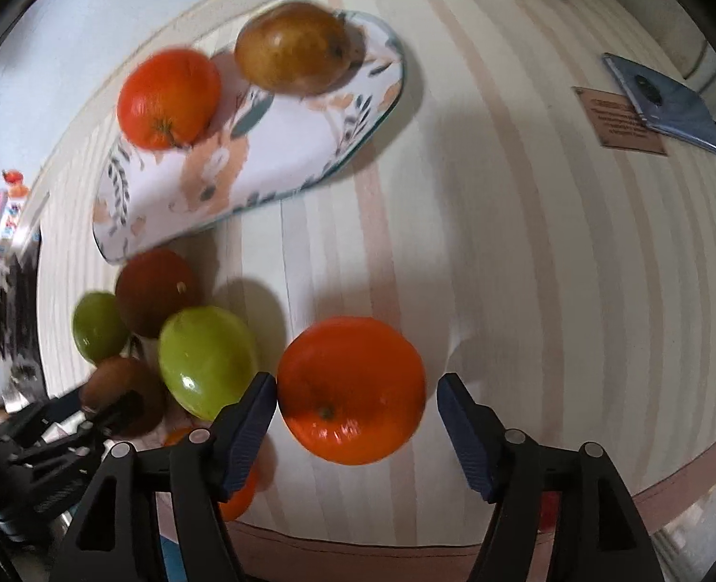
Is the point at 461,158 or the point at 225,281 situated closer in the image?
the point at 461,158

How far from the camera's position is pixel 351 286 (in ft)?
0.47

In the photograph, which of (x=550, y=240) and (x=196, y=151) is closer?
(x=550, y=240)

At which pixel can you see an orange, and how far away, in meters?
(351, 390), 0.096 meters

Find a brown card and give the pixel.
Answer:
[617, 122]

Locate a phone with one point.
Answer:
(667, 105)

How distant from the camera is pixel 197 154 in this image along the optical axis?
0.555 feet

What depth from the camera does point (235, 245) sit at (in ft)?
0.53

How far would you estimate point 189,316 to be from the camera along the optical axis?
0.401 feet

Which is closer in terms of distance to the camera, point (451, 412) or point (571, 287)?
point (451, 412)

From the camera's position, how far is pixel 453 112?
0.14 meters

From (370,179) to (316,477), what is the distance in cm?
16.7

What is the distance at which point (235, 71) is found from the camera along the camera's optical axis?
0.16m

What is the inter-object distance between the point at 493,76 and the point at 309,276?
0.543ft

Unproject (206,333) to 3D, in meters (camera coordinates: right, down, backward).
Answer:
(-0.068, 0.019, -0.119)

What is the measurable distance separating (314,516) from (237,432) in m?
0.12

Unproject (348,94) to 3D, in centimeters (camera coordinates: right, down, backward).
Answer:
(-0.5, -11.2, -14.0)

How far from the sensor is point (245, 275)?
0.16 metres

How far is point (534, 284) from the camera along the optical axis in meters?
0.12

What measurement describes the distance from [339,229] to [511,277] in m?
0.09
